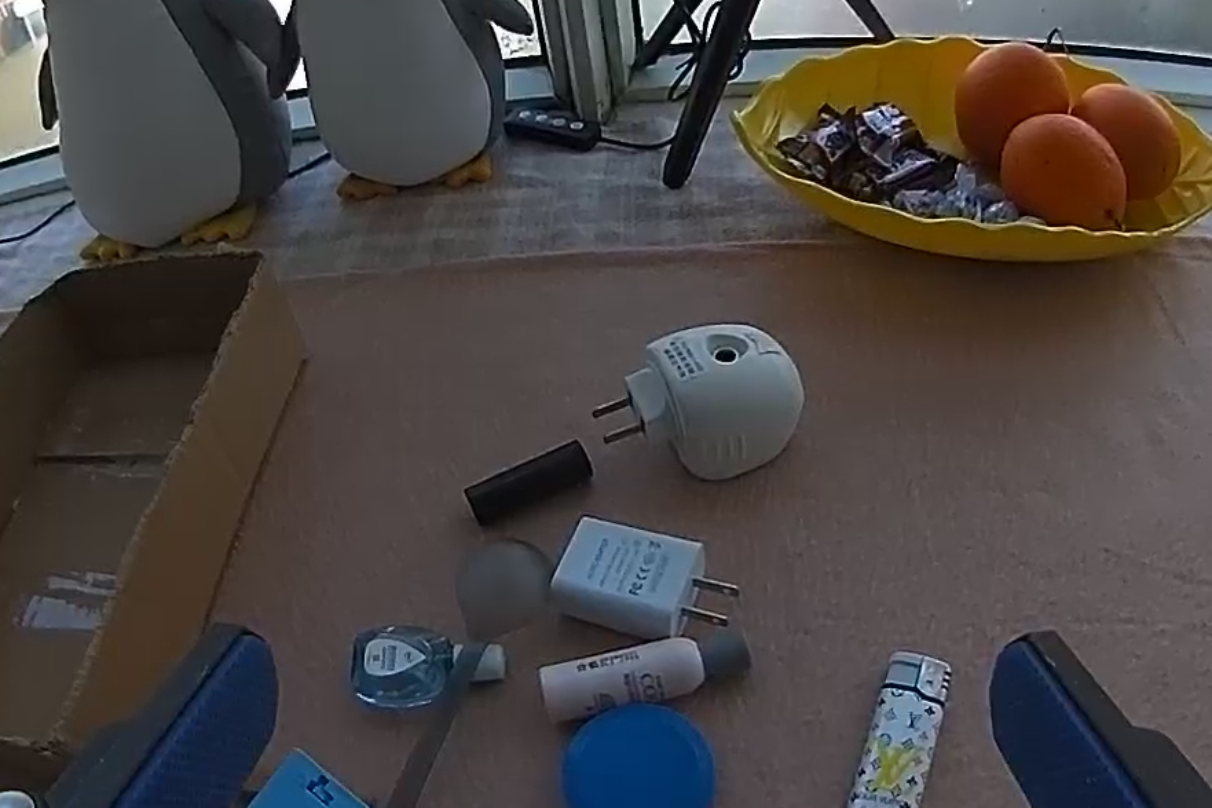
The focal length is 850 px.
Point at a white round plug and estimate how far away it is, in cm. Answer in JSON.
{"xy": [722, 402], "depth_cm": 32.0}
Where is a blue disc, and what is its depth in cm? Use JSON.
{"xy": [637, 775], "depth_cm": 25.3}
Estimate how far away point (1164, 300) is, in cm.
39.3
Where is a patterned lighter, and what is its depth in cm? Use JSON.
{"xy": [886, 767], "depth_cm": 24.7}
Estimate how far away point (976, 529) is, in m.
0.32
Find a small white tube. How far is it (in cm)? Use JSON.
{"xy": [640, 675], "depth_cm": 27.3}
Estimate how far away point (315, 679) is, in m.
0.30
